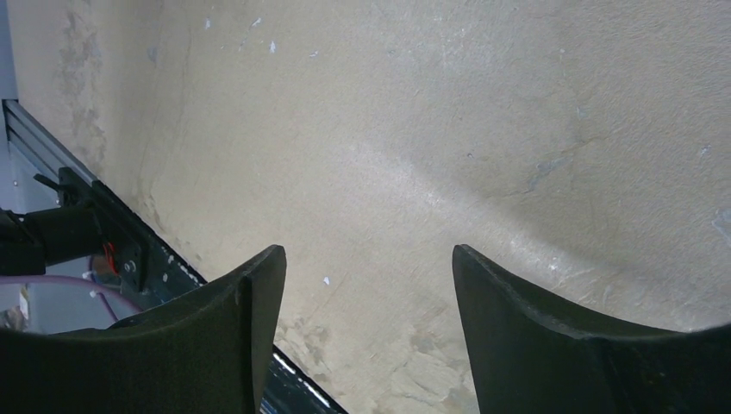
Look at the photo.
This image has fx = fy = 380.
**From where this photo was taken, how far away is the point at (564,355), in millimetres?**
65 mm.

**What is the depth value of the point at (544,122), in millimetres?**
170 mm.

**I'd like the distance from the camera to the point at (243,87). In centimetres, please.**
27.2 cm.

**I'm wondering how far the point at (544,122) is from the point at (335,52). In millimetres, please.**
126 mm.

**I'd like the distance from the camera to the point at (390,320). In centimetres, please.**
24.8 cm.

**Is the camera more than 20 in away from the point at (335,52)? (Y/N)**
N.

